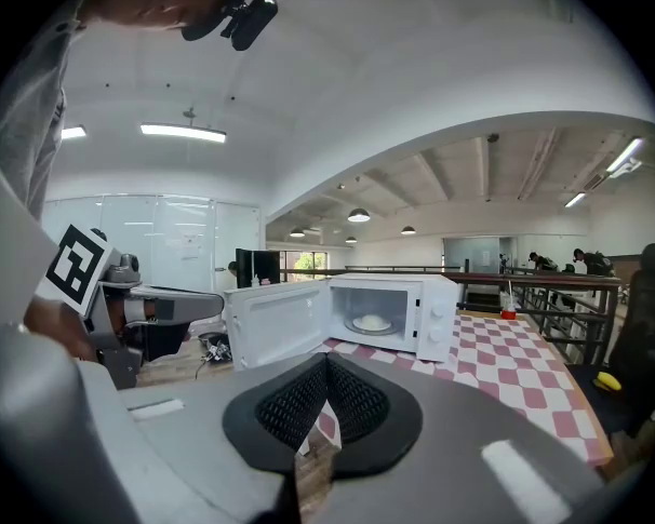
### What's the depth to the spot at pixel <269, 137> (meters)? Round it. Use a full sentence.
Relative to the camera, the spot at pixel <269, 137> sits at a depth of 2.7 m.

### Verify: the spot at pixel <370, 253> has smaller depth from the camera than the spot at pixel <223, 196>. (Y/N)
N.

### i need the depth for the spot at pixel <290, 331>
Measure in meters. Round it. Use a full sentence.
The camera is separated from the spot at pixel <290, 331> by 0.5 m.

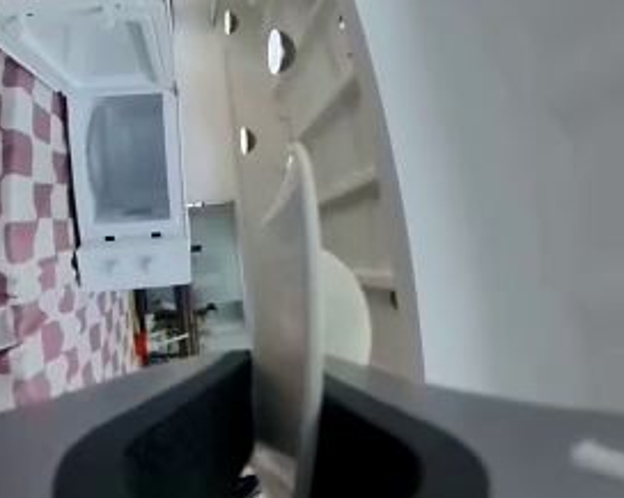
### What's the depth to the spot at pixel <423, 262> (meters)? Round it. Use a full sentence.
Relative to the camera, the spot at pixel <423, 262> sits at a depth of 2.0 m.

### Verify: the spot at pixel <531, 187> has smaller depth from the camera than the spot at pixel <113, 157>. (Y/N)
N.

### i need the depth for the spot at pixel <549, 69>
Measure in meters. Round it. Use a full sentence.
The camera is separated from the spot at pixel <549, 69> by 2.3 m.

